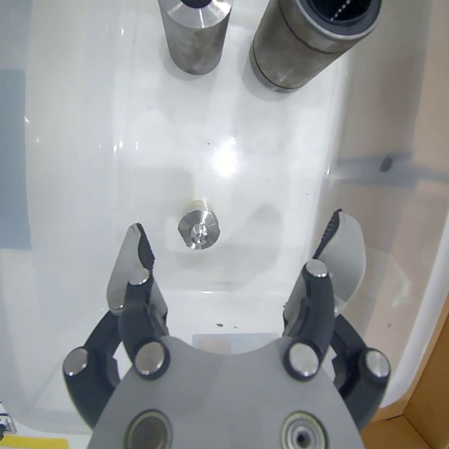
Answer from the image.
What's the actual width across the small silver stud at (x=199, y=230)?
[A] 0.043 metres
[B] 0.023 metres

[B]

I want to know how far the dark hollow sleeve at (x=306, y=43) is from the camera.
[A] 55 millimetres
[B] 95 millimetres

[B]

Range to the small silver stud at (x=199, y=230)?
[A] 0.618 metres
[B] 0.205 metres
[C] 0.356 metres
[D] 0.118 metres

[D]

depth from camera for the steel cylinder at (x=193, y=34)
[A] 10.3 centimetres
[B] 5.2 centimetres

[A]

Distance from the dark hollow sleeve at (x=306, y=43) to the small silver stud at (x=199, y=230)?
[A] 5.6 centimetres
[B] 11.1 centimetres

[B]

